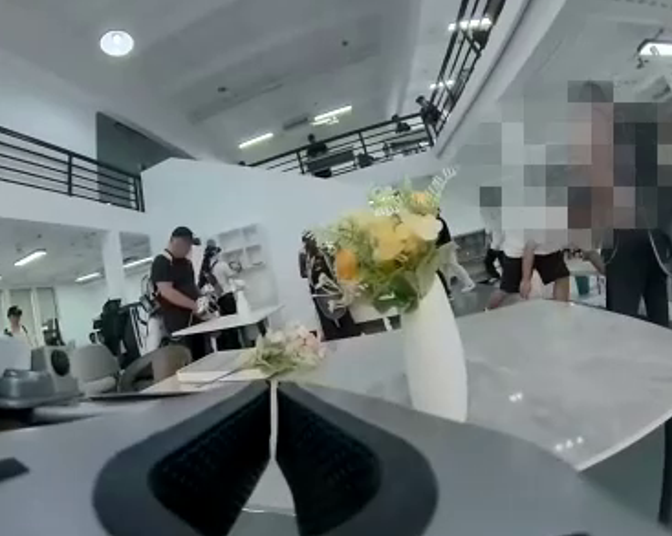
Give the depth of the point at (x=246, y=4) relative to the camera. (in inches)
122.0 inches
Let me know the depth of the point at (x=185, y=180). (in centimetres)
388.5 centimetres
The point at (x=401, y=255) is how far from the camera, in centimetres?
29.0 centimetres
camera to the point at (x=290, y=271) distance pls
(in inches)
146.3 inches
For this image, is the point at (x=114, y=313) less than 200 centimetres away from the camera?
No
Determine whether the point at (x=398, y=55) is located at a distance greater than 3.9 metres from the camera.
Yes
